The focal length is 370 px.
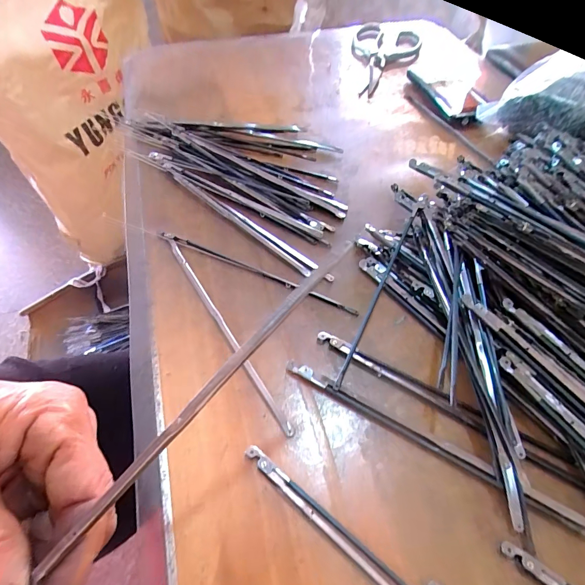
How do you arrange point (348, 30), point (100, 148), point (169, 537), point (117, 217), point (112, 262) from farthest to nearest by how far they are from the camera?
point (112, 262)
point (117, 217)
point (100, 148)
point (348, 30)
point (169, 537)

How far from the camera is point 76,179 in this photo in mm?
760

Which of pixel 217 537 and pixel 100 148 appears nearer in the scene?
pixel 217 537

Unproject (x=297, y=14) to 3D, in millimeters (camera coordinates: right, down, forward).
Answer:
(11, -551, 731)

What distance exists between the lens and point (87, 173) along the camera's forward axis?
0.762 metres

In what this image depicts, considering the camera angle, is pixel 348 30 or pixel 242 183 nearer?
pixel 242 183

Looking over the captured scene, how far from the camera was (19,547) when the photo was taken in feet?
0.441

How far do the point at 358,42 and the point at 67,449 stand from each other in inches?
24.20

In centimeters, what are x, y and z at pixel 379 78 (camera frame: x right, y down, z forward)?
(11.4, -27.9, 48.1)

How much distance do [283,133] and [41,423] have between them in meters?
0.338

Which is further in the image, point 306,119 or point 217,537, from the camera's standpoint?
point 306,119

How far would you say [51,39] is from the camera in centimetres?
64.0

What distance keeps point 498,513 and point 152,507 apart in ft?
0.576

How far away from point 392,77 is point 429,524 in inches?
19.86

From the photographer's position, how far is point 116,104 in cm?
76.4

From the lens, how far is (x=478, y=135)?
0.410m

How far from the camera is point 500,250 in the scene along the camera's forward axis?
24.8 centimetres

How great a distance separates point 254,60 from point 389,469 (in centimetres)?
47.7

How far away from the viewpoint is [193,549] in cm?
17.7

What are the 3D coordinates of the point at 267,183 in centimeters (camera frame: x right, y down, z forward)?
(-2.3, -9.8, 33.1)

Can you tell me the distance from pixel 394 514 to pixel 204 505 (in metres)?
0.097

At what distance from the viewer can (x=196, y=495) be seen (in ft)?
0.627

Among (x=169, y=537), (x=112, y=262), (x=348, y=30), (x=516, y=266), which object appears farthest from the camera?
(x=112, y=262)
